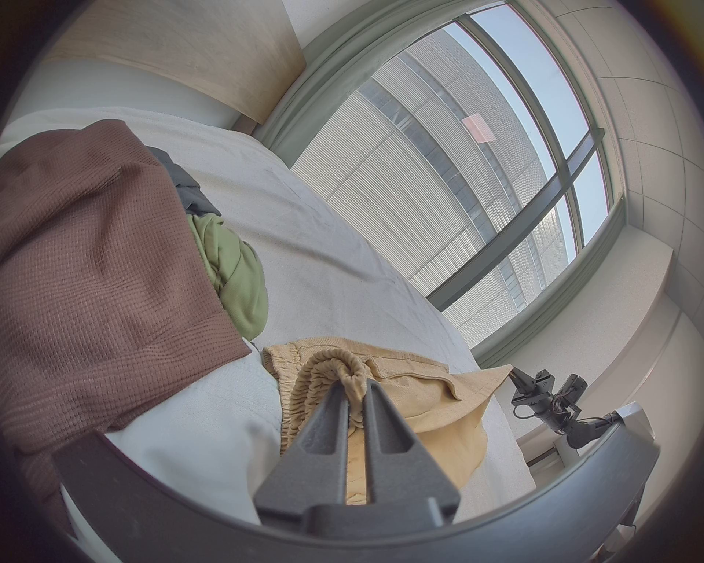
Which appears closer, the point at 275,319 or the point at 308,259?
the point at 275,319

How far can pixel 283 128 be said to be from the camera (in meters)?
0.739

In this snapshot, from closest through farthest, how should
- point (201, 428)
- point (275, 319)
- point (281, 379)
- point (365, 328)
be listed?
point (201, 428), point (281, 379), point (275, 319), point (365, 328)

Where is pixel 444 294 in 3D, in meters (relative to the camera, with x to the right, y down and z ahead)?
(0.709, 0.087, 1.360)

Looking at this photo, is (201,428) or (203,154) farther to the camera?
(203,154)

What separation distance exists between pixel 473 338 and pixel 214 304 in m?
1.938

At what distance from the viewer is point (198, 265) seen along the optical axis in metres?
0.108

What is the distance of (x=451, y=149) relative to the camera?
91.2 cm

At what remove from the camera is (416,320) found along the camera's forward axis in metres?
0.620

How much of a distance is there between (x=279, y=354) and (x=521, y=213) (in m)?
1.759

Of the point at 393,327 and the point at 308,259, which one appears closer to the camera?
the point at 308,259

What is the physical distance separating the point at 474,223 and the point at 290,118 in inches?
50.70

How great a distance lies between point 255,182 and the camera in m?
0.392

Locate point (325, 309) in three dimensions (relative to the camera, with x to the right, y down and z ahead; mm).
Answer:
(-38, 40, 280)

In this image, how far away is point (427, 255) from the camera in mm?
1255

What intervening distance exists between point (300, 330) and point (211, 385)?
13.8cm

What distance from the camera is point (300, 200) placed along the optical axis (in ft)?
1.896

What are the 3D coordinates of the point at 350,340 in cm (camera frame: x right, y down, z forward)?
(-0.1, 7.9, 25.4)

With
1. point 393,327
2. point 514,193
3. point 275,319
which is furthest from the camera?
point 514,193

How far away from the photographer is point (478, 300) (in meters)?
1.355

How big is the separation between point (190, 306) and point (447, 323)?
54.04 inches

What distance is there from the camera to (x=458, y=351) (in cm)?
85.5

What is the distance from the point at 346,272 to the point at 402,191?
2.832 ft
